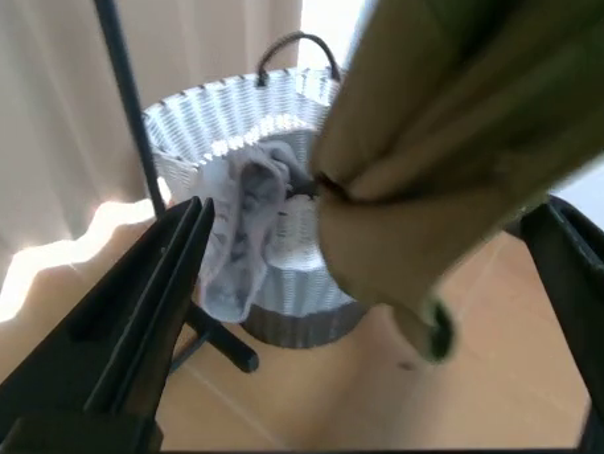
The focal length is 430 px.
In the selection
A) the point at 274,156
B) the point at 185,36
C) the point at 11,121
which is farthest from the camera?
the point at 185,36

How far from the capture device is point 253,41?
1.093 metres

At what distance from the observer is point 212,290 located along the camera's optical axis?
0.576 m

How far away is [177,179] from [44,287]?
1.687ft

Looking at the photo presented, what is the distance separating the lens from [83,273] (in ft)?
3.123

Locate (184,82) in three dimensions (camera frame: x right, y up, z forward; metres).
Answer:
(-0.261, 0.322, 0.989)

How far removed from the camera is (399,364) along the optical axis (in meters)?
0.867

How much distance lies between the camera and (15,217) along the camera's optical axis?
0.852 meters

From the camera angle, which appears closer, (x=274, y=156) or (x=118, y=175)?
(x=274, y=156)

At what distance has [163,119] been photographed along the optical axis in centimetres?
68.7

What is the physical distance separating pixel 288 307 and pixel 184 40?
1.982 ft

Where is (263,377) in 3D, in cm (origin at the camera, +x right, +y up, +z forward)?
(-7.2, -28.4, 82.6)

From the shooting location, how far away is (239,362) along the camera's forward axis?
2.708 feet

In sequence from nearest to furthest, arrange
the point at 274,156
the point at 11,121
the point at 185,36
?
the point at 274,156 → the point at 11,121 → the point at 185,36

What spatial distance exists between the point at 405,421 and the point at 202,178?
0.592m

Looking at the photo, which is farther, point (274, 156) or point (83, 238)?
point (83, 238)

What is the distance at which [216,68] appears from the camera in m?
1.043

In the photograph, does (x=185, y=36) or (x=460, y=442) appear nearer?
(x=460, y=442)

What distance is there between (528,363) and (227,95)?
80.1cm

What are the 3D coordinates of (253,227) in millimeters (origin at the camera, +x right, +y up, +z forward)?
(-58, 1, 527)

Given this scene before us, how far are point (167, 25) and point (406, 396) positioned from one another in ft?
2.839

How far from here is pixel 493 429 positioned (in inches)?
31.21

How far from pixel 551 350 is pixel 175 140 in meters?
0.878
